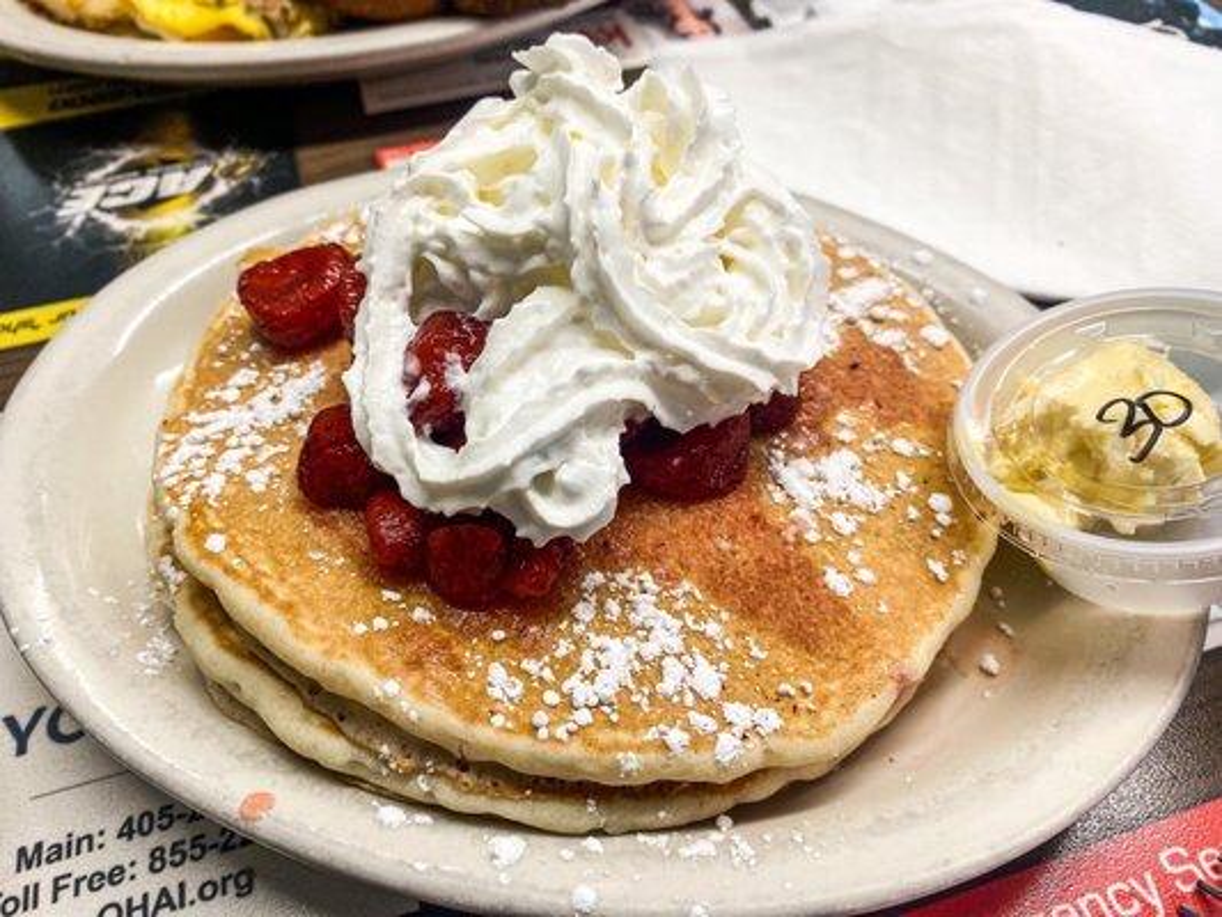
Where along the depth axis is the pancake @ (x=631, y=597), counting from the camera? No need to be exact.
37 cm from the camera.
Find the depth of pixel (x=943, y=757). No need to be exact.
I'd estimate 37 cm.
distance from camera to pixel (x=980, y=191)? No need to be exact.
It's 55 cm away.
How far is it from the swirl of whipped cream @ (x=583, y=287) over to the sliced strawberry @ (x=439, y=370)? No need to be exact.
About 3 cm.
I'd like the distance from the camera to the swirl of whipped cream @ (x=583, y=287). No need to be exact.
Depth: 37 cm.
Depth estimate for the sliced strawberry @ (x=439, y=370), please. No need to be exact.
It's 37 cm away.
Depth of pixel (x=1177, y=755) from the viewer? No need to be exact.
The camera is 39 cm from pixel (x=1177, y=755).
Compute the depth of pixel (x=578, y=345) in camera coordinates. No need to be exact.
37 cm, roughly.
